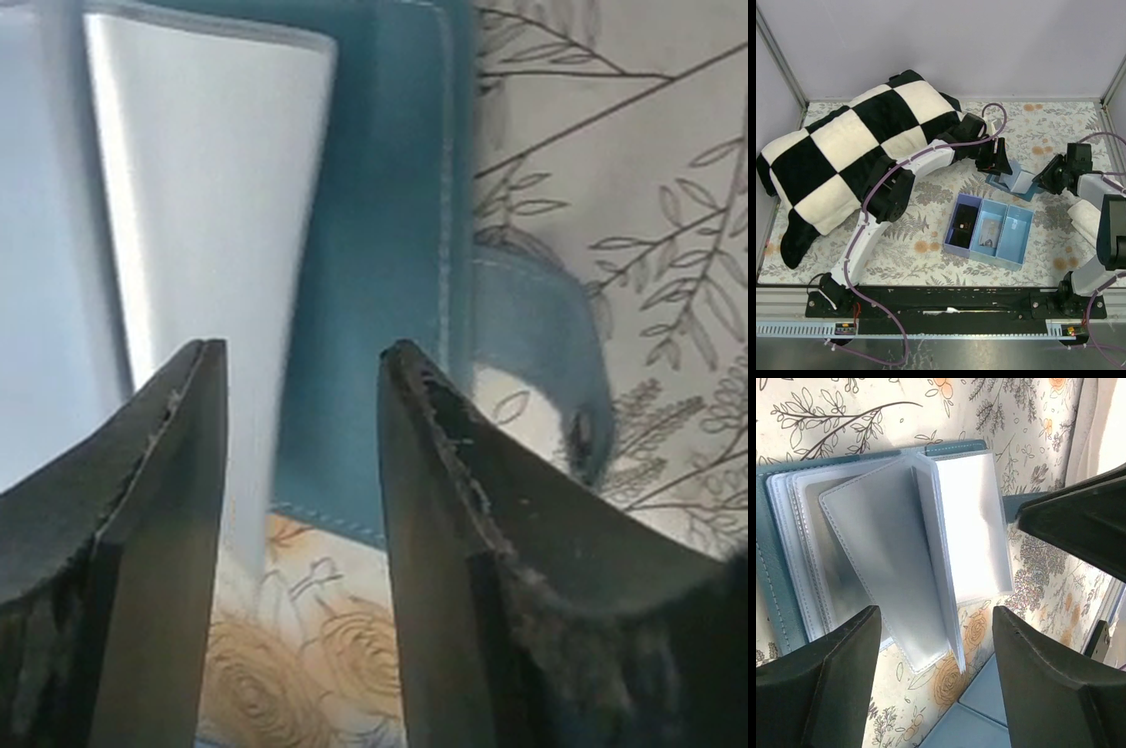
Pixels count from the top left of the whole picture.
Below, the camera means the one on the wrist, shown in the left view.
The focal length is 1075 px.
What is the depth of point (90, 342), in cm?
19.3
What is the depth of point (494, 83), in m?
0.159
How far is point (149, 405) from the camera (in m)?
0.115
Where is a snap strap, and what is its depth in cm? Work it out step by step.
Pixel: (546, 355)
Endpoints: (498, 371), (603, 348)
Span in pixels = sqrt((603 - 498)^2 + (371 - 348)^2) = 107 px
Real span: about 1.8 cm
Depth = focal length * real span / span in pixels = 1075 * 1.8 / 107 = 18.1 cm
